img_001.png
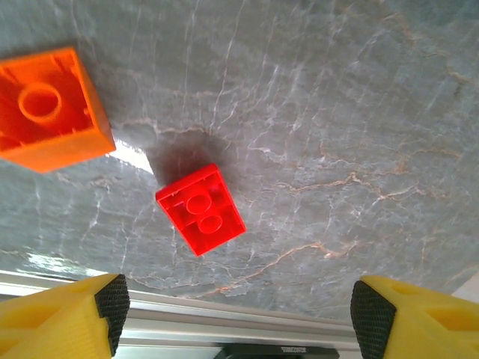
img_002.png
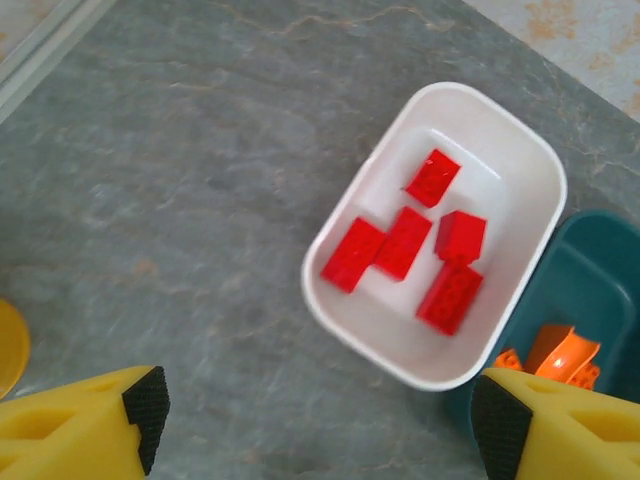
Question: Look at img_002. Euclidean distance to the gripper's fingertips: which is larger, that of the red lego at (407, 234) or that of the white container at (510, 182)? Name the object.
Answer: The white container

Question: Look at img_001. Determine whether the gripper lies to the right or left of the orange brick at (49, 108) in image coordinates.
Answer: Right

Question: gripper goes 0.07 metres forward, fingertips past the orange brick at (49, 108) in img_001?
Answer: Yes

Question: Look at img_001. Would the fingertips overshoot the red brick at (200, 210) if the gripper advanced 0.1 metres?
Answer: Yes

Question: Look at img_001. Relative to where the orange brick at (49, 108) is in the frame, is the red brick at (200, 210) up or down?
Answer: Down

